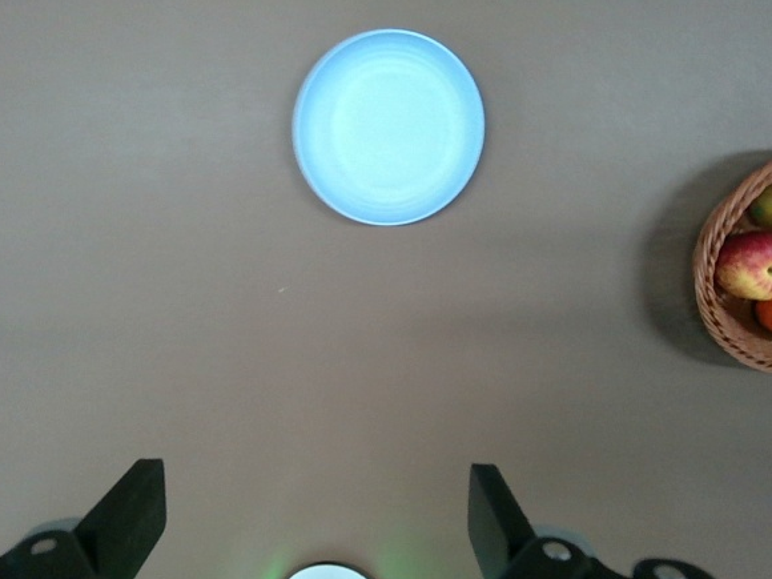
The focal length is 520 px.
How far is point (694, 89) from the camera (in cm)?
54.3
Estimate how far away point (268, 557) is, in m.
0.711
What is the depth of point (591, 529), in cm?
67.5
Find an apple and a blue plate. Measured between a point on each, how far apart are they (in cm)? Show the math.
Apple: pixel (746, 264), depth ≈ 51.6 cm
Blue plate: pixel (389, 127), depth ≈ 56.1 cm
Offset in the image plane ≈ 38.8 cm
Depth offset = 56.1 − 51.6 = 4.5 cm
Distance = √(offset in the image plane² + depth offset²) = √(38.8² + 4.5²) = 39.1 cm
